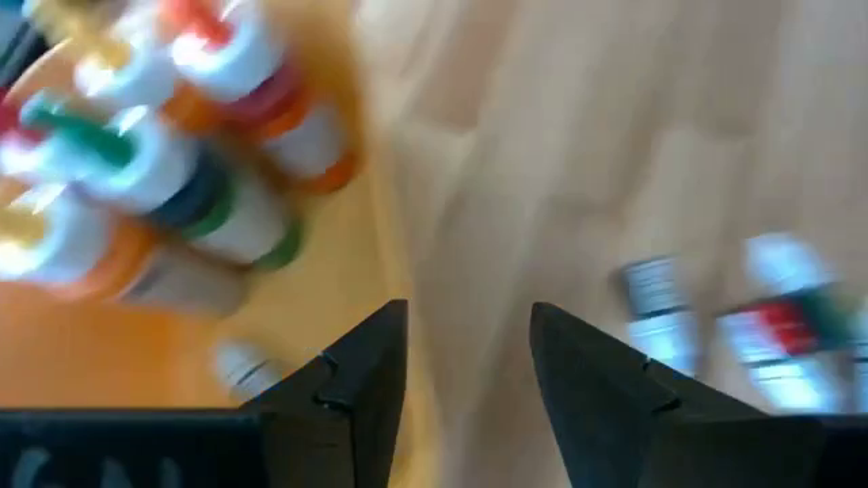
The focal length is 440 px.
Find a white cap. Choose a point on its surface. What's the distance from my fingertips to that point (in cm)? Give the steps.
Where the fingertips would meet: pixel (477, 324), depth ≈ 11.0 cm
White cap: pixel (784, 265), depth ≈ 17.5 cm
Forward = object depth − fingertip depth = 17.5 − 11.0 = 6.5 cm
Right of the fingertips ≈ 13.0 cm
Down from the fingertips ≈ -1.2 cm
Total distance = √(forward² + right² + down²) = √(6.5² + 13.0² + (-1.2)²) = 14.6 cm
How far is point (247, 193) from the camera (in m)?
0.169
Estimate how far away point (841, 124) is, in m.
0.198
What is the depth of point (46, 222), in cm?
12.8
